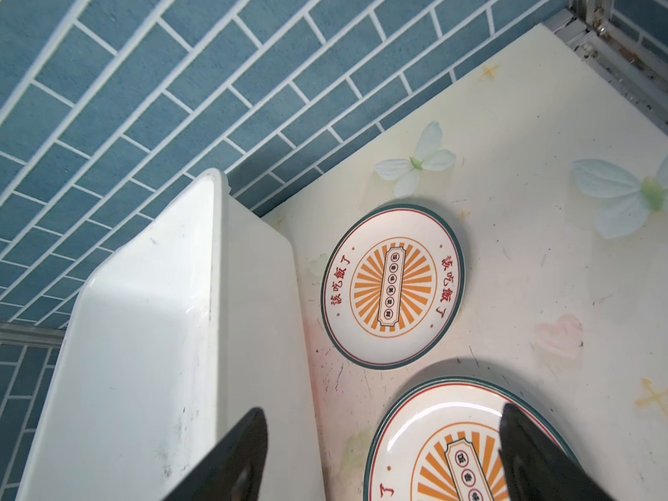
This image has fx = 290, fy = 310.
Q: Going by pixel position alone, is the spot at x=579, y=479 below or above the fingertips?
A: below
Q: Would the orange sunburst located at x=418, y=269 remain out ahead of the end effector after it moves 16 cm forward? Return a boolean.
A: true
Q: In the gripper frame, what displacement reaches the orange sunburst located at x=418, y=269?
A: right 5.1 cm, down 7.8 cm, forward 22.6 cm
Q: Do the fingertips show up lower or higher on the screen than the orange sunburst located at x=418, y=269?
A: lower
